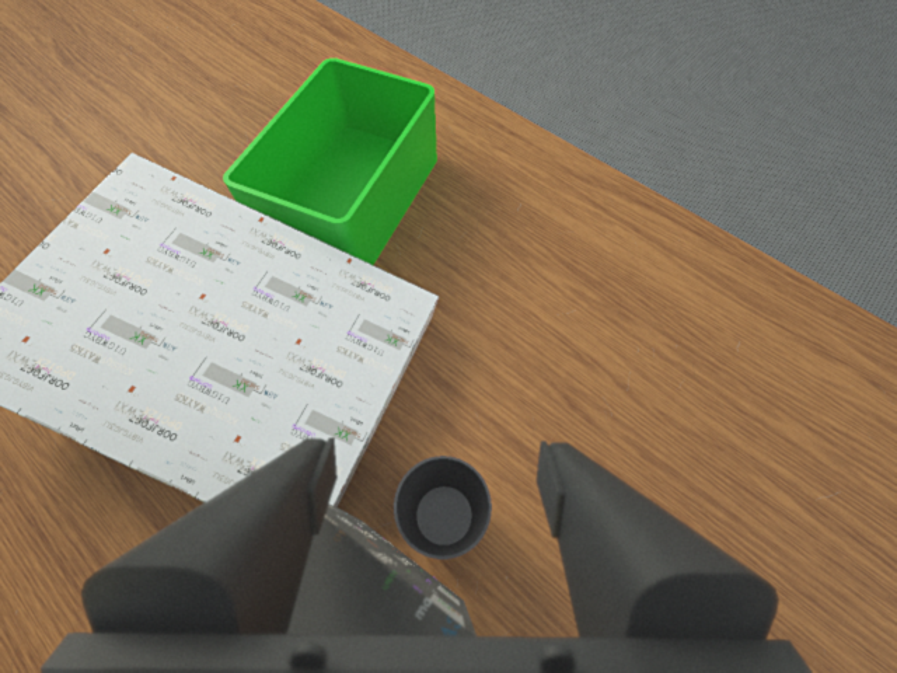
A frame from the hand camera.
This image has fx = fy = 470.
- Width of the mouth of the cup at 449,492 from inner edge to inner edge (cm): 4.4
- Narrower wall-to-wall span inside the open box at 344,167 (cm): 8.6
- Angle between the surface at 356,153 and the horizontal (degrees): 0
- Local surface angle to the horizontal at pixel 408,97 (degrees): 90
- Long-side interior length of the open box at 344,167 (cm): 13.3
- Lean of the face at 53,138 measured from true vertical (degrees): 90
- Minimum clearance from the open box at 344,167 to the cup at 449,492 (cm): 14.9
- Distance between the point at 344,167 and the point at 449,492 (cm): 27.1
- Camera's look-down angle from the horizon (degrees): 64
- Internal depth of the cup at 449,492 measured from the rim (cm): 4.7
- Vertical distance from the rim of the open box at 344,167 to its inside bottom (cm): 5.9
